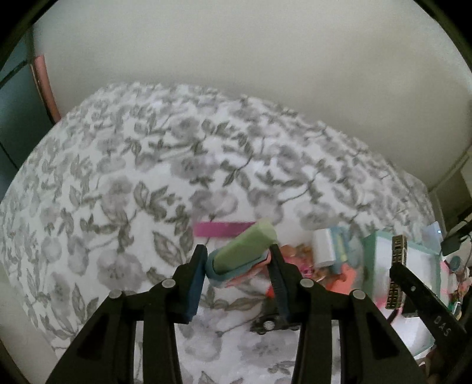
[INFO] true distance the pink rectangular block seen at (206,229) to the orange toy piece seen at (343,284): 19.4 cm
